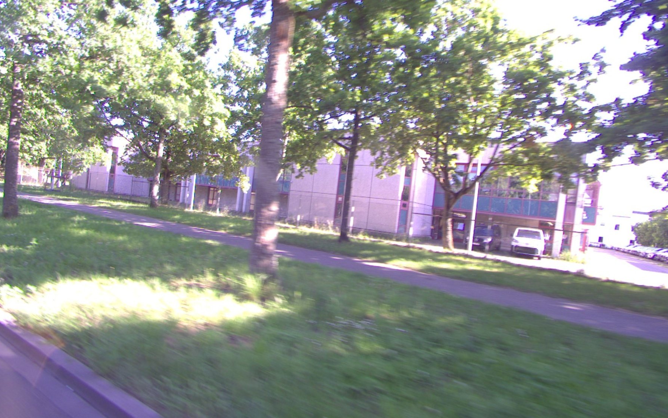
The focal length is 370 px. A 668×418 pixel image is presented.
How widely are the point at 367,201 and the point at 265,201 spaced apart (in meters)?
24.0

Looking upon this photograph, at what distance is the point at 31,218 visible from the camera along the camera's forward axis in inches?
421

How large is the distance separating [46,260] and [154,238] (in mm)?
3708

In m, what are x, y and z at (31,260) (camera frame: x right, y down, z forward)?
(-4.86, 0.79, 6.01)

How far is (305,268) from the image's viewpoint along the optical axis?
7.57 m

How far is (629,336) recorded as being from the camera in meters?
5.47

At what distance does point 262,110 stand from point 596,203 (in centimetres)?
3121

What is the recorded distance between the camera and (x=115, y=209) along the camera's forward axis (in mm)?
18045

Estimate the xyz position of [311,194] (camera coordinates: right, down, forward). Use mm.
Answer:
(-1905, -1221, 31857)

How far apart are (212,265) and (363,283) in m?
2.74

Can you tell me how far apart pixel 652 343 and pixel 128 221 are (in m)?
15.4

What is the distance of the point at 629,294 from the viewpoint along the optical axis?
9218 mm

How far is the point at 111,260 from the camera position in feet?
21.0

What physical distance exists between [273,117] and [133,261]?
3680 mm

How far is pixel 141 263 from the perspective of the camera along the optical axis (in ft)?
21.9

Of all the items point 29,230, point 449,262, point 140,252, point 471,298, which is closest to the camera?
point 471,298

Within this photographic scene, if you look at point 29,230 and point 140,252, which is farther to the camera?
point 29,230

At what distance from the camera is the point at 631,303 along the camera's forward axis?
781 cm

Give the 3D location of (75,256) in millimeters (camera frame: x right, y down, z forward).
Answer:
(-4473, 802, 6452)

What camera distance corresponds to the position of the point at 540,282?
946 centimetres

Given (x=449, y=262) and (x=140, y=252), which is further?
(x=449, y=262)

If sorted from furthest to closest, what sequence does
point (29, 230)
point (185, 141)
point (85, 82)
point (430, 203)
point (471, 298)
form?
point (430, 203) > point (185, 141) > point (85, 82) > point (29, 230) > point (471, 298)

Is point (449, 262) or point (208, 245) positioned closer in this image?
point (208, 245)
